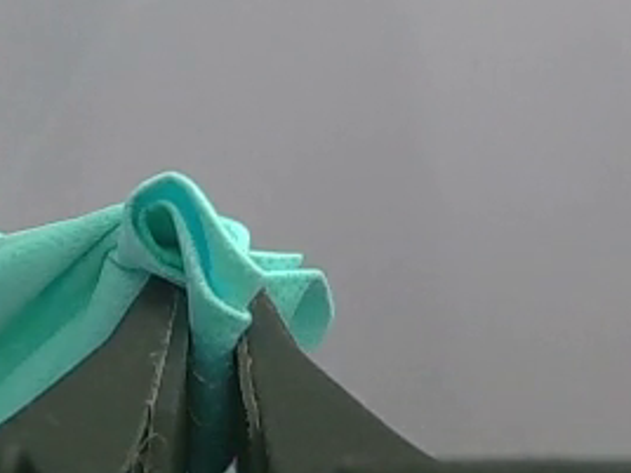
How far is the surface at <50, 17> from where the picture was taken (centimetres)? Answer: 80.6 centimetres from the camera.
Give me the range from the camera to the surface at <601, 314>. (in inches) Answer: The camera is 30.9 inches from the surface at <601, 314>.
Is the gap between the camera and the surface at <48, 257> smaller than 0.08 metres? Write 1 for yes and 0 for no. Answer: 0
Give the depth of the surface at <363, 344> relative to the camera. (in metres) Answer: It's about 0.840 metres away.
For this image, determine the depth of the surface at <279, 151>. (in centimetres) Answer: Estimated at 80.0 centimetres.
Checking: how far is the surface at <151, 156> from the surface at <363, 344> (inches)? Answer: It comes to 10.0 inches.
